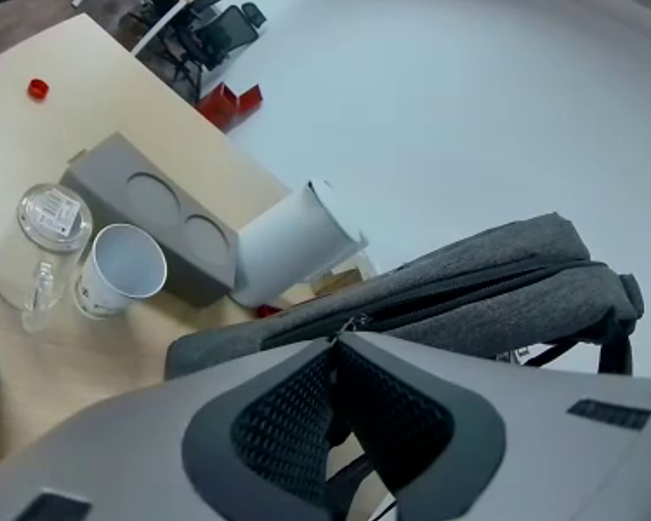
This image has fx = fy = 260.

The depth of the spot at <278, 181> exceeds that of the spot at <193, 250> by six hundred sixty-five millimetres.
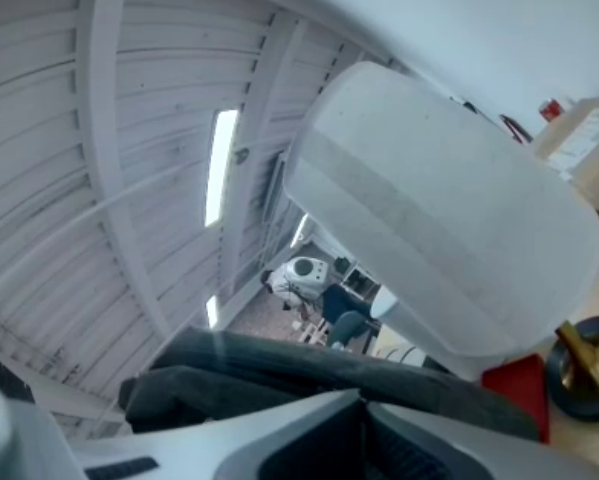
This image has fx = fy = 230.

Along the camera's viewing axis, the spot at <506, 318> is seventy-eight millimetres out.
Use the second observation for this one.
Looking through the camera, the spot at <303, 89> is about three thousand one hundred fifty-three millimetres away.
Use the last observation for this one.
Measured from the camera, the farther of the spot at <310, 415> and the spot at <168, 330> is the spot at <168, 330>.
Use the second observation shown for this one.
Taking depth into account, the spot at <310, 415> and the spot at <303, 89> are three thousand eight hundred three millimetres apart.
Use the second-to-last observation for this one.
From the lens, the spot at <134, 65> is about four hundred twenty-nine millimetres away.
